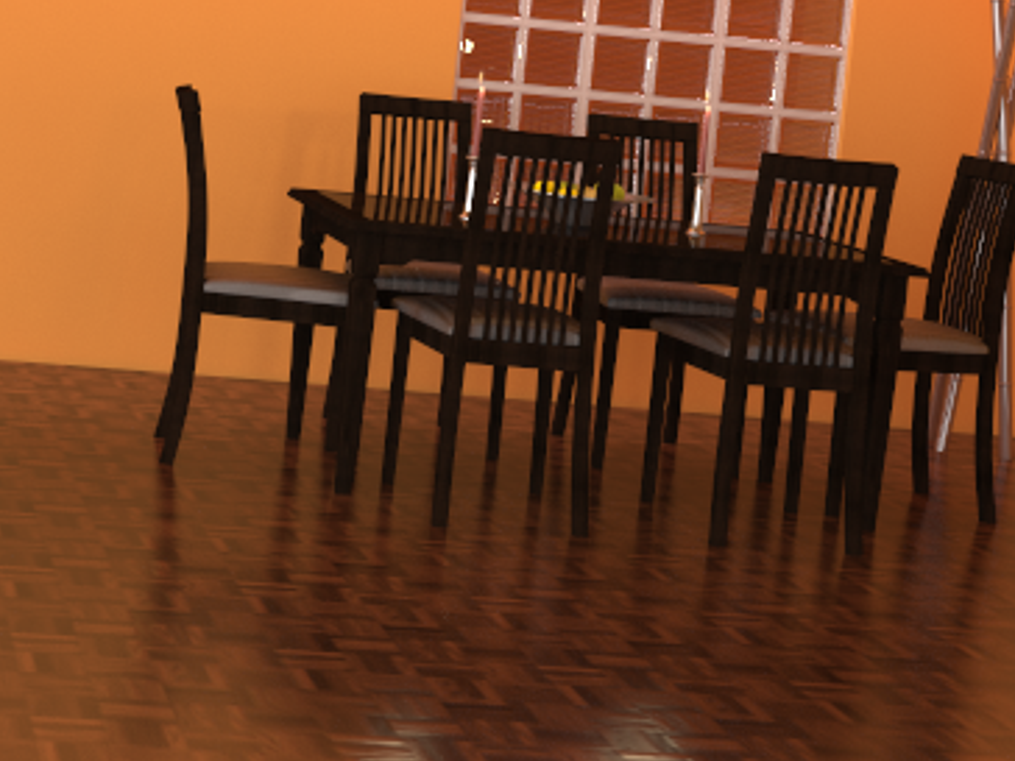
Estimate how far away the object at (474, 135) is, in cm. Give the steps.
Opposite edges: (479, 79), (470, 207)
True size ≈ 27.9 cm
Size in the image = √((479 - 470)² + (207 - 79)²) = 128 px
Focal length ≈ 2470 px
Distance from the camera = focal length × true size / size in the image = 2470 × 27.9 / 128 = 538.4 cm
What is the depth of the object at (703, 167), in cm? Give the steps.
Opposite edges: (705, 89), (694, 228)
True size ≈ 31.3 cm
Size in the image = √((705 - 694)² + (228 - 89)²) = 139 px
Distance from the camera = focal length × true size / size in the image = 2470 × 31.3 / 139 = 556.2 cm
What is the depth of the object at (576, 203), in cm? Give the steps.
Opposite edges: (503, 199), (662, 208)
True size ≈ 35.4 cm
Size in the image = √((662 - 503)² + (208 - 199)²) = 159 px
Distance from the camera = focal length × true size / size in the image = 2470 × 35.4 / 159 = 549.9 cm
